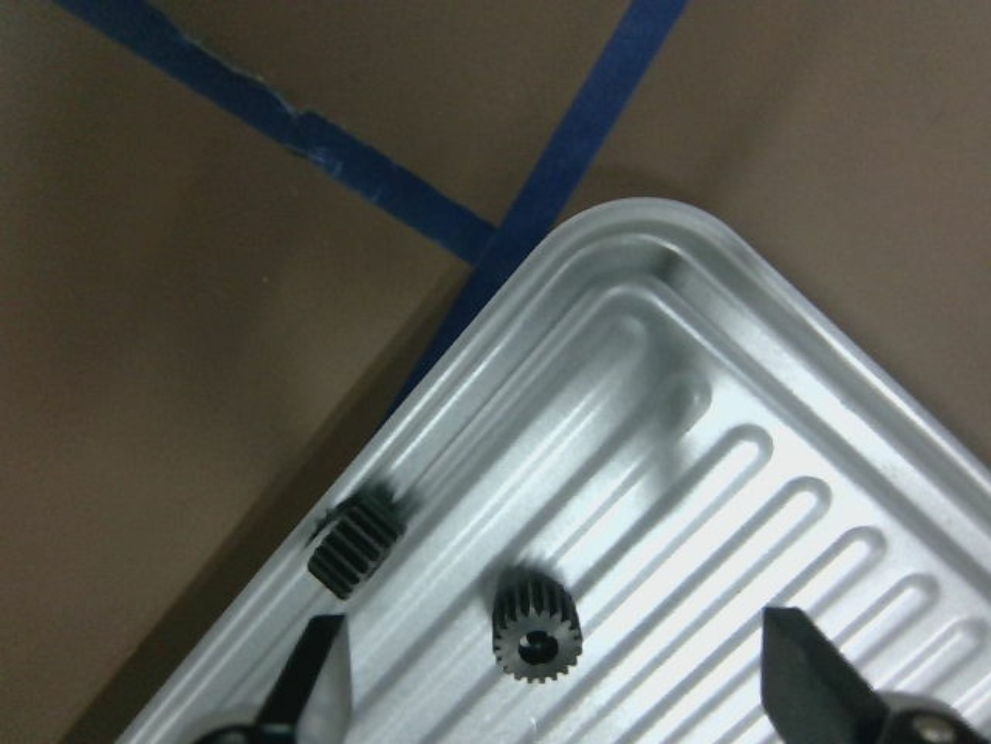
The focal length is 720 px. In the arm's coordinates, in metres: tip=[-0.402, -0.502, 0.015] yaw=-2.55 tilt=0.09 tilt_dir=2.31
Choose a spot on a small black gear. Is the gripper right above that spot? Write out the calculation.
Small black gear: at (534, 616)
Spot straight below the gripper: (548, 611)
Offset right in the picture ~ -0.003 m
Offset up in the picture ~ -0.001 m
Picture right, in the arm's axes = (cos(yaw), sin(yaw)) = (cos(-2.55), sin(-2.55)) = (-0.830, -0.558)
Picture up, in the arm's axes = (-sin(yaw), cos(yaw)) = (0.558, -0.830)
Move = offset right * picture right + offset up * picture up = -0.003 * (-0.830, -0.558) + (-0.001) * (0.558, -0.830) = (0.002, 0.003) m
Goal = tip + move = (-0.402, -0.502) + (0.002, 0.003) = (-0.400, -0.499) m
Length of the move = sqrt(0.002**2 + 0.003**2) = 0.004 m
Lined up (within 0.02 m)? 0.004 < 0.02, so yes
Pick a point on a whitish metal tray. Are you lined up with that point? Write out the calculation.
Whitish metal tray: at (648, 427)
Spot straight below the gripper: (548, 611)
Offset right in the picture ~ 0.024 m
Offset up in the picture ~ 0.042 m
Picture right, in the arm's axes = (cos(yaw), sin(yaw)) = (cos(-2.55), sin(-2.55)) = (-0.830, -0.558)
Picture up, in the arm's axes = (-sin(yaw), cos(yaw)) = (0.558, -0.830)
Move = offset right * picture right + offset up * picture up = 0.024 * (-0.830, -0.558) + 0.042 * (0.558, -0.830) = (0.004, -0.048) m
Goal = tip + move = (-0.402, -0.502) + (0.004, -0.048) = (-0.398, -0.550) m
Length of the move = sqrt(0.004**2 + (-0.048)**2) = 0.048 m
Lined up (within 0.02 m)? 0.048 >= 0.02, so no
